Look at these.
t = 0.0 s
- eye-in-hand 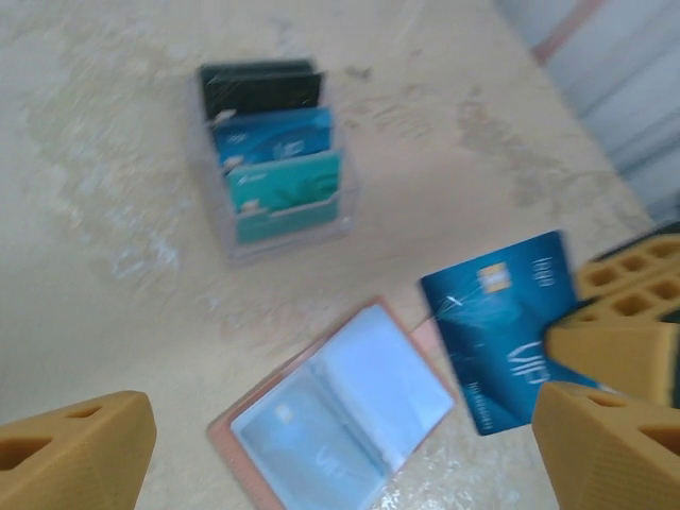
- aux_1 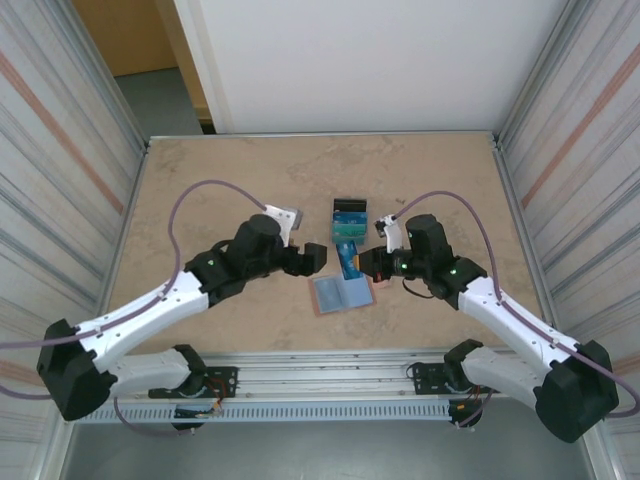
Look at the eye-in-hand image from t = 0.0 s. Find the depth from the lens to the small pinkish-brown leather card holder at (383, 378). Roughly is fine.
The depth is 298 mm.

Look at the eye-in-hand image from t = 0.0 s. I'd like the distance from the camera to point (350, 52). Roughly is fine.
Roughly 448 mm from the viewpoint.

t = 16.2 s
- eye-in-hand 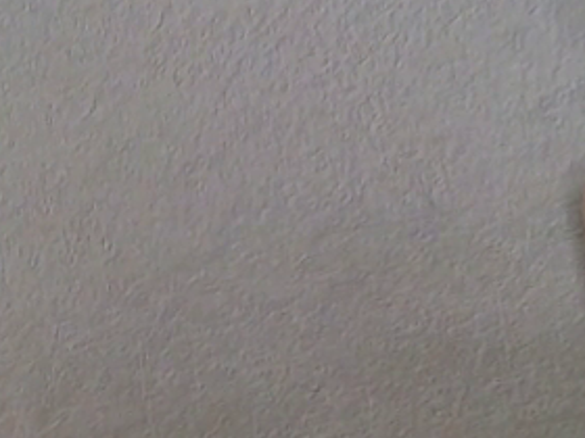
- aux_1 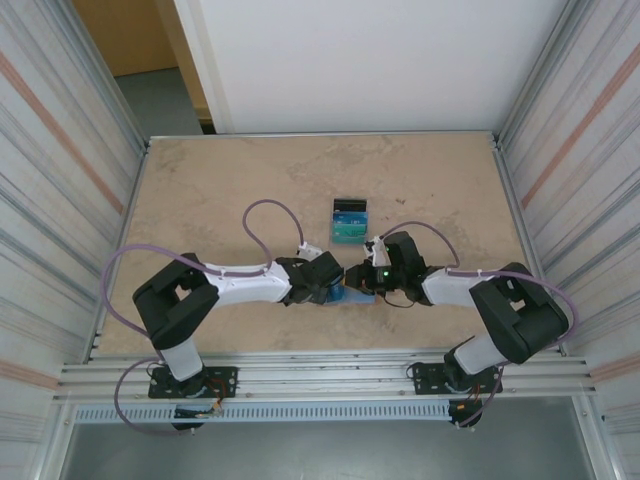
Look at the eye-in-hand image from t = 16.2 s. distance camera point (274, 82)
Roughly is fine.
Point (274, 82) sits about 109 mm away.

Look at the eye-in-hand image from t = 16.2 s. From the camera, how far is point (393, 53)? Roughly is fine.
Somewhere near 107 mm.

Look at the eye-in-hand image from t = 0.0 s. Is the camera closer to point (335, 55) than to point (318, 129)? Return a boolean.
false

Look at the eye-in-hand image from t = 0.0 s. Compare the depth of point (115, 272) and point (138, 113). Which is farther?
My answer is point (138, 113).

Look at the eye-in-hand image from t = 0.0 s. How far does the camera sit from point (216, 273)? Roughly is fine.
Depth: 295 mm.

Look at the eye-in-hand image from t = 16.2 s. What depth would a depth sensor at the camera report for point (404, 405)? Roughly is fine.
Point (404, 405) sits about 102 mm away.

